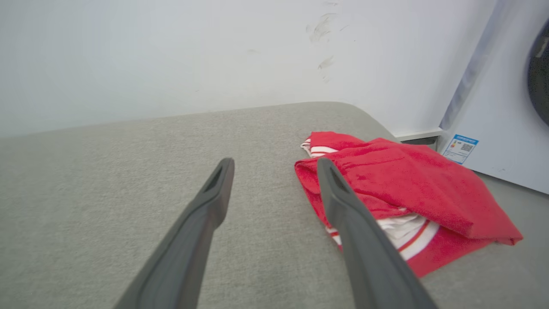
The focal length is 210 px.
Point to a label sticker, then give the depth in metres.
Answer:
(460, 148), 0.712 metres

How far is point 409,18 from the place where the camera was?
550 millimetres

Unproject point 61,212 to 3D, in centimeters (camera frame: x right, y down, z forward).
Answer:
(-23.2, 6.6, 21.8)

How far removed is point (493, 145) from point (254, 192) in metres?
0.853

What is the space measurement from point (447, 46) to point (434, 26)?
88 millimetres

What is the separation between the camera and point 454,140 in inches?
27.91

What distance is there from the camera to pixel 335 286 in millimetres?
166

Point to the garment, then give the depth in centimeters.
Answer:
(408, 184), 20.1 centimeters

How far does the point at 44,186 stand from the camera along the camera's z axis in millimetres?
252

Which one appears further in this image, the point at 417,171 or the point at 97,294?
the point at 417,171

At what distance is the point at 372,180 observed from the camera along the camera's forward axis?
211 mm

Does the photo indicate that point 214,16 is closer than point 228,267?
No

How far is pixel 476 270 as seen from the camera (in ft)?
0.571

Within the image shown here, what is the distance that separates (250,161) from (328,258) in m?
0.149

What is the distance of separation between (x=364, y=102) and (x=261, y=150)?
0.528 m

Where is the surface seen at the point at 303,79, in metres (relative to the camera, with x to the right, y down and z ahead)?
(0.086, -0.215, 0.612)

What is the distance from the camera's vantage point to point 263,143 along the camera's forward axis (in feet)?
1.025

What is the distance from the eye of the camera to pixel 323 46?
565mm

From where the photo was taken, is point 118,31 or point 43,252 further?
point 118,31

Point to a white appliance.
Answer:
(502, 107)
